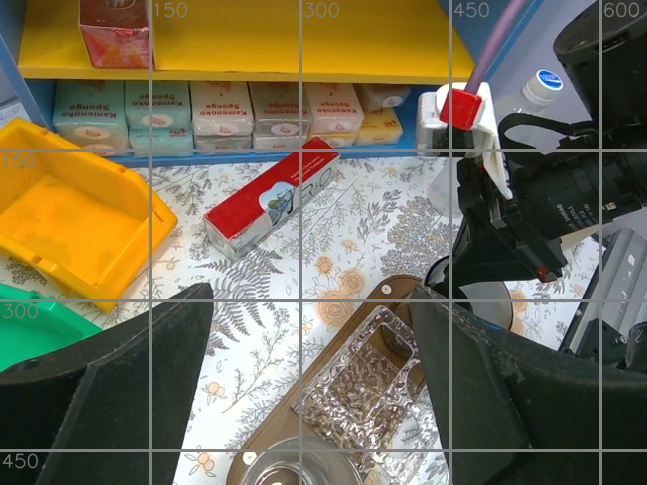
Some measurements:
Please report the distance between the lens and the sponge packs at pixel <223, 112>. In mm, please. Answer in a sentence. The sponge packs at pixel <223, 112> appear at a camera distance of 464mm.
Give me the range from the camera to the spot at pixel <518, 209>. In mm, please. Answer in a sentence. The camera depth at the spot at pixel <518, 209> is 247mm.
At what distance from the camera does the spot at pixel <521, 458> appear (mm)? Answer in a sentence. The distance from the camera to the spot at pixel <521, 458> is 72mm.
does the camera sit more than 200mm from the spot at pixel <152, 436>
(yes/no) no
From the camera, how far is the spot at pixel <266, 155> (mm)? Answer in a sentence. The range from the camera to the spot at pixel <266, 155> is 519mm.
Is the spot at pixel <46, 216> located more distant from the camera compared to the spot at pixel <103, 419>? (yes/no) yes
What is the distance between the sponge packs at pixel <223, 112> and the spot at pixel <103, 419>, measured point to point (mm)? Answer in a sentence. distance from the sponge packs at pixel <223, 112> to the spot at pixel <103, 419> is roughly 439mm
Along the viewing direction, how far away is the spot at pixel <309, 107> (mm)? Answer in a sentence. Relative to the camera, the spot at pixel <309, 107> sits at a depth of 497mm.
